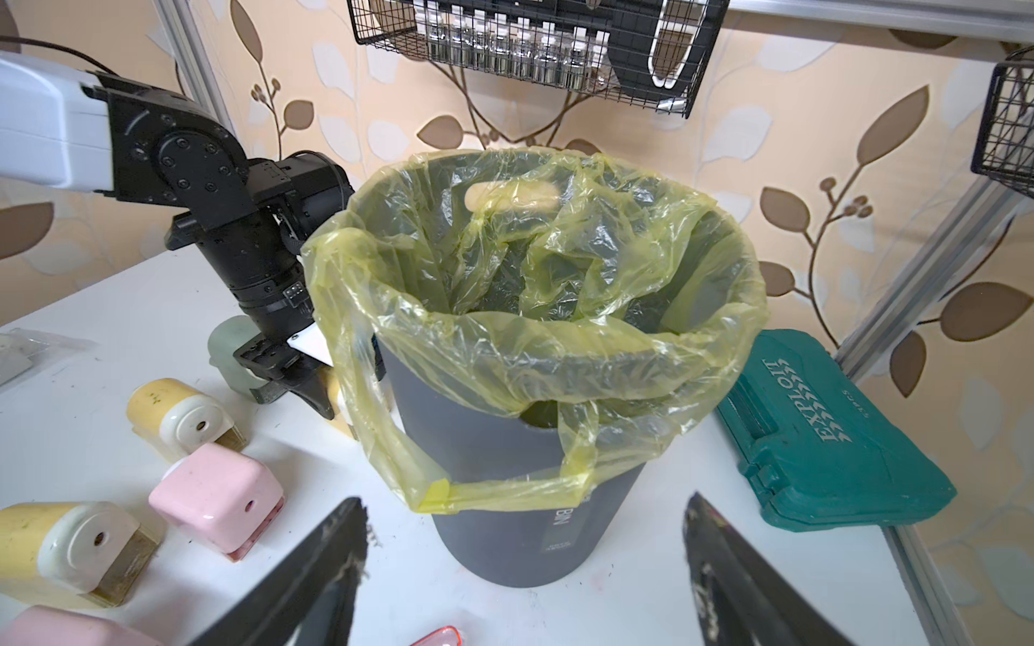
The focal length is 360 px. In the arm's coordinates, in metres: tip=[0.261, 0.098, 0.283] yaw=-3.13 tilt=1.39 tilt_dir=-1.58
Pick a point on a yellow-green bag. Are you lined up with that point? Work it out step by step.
Yellow-green bag: pixel (532, 335)
Going straight down, the gripper lands: below the image
Error right in the image: about 0.001 m
Error up in the image: about 0.053 m
Image right, in the arm's axes = (cos(yaw), sin(yaw)) = (cos(-3.13), sin(-3.13)) = (-1.000, -0.012)
Image up, in the arm's axes = (-sin(yaw), cos(yaw)) = (0.012, -1.000)
Move = error right * image right + error up * image up = 0.001 * (-1.000, -0.012) + 0.053 * (0.012, -1.000) = (0.000, -0.053) m
Target = tip + move = (0.261, 0.098) + (0.000, -0.053) = (0.261, 0.045) m
Distance to move = sqrt(0.000^2 + (-0.053)^2) = 0.053 m
Lined up (within 0.02 m)? 0.053 >= 0.02, so no
